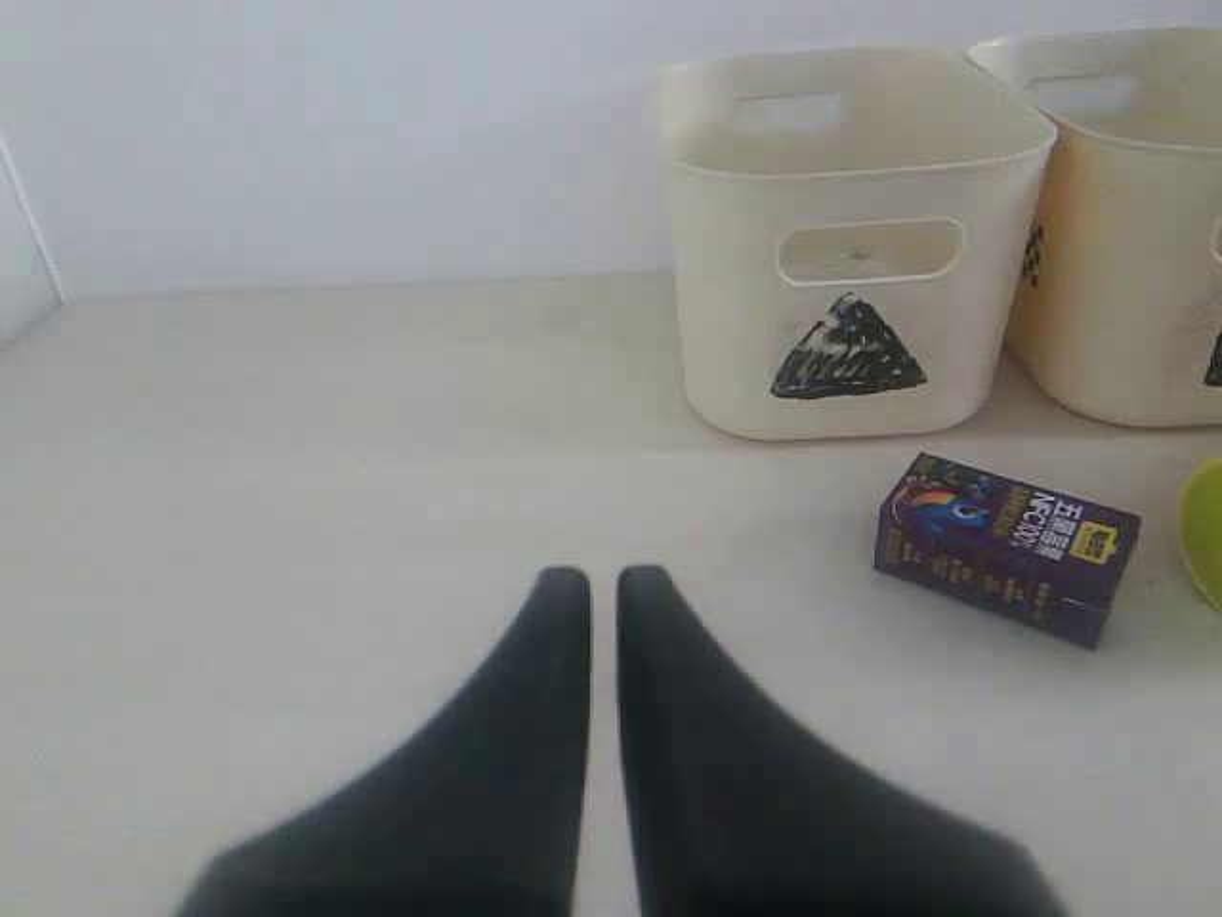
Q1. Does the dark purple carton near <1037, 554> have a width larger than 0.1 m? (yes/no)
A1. no

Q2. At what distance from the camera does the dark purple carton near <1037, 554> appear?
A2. around 35.6 cm

